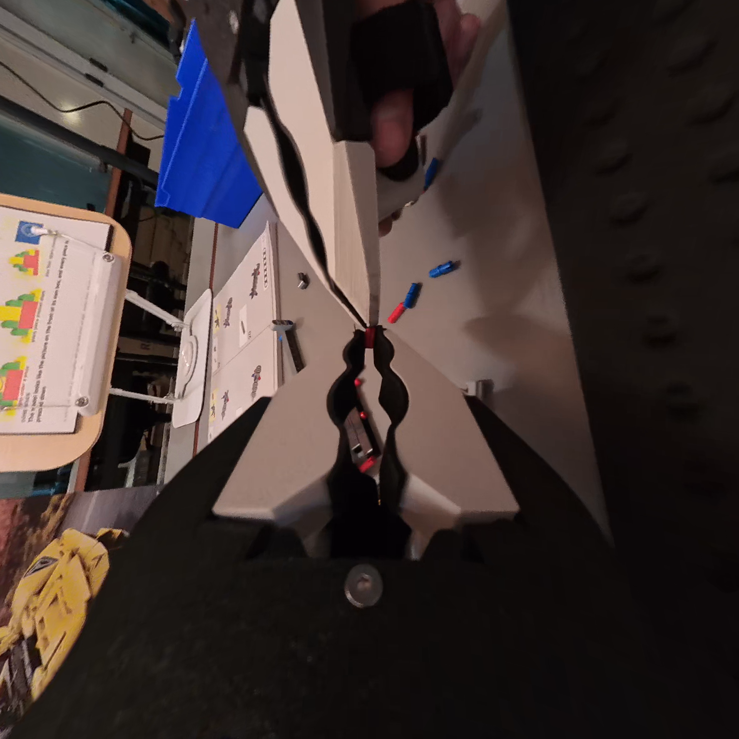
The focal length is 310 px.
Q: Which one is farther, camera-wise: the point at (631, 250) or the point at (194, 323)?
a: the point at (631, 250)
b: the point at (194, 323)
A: b: the point at (194, 323)
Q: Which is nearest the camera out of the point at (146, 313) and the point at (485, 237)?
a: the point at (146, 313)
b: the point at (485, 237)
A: b: the point at (485, 237)
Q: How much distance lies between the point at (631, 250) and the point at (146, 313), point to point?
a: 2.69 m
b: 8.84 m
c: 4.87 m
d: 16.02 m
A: a: 2.69 m
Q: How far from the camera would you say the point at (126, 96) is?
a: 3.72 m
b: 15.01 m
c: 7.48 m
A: a: 3.72 m
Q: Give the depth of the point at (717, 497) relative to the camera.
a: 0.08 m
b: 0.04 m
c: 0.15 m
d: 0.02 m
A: a: 0.08 m
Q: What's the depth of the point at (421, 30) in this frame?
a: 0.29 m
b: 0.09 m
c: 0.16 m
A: b: 0.09 m
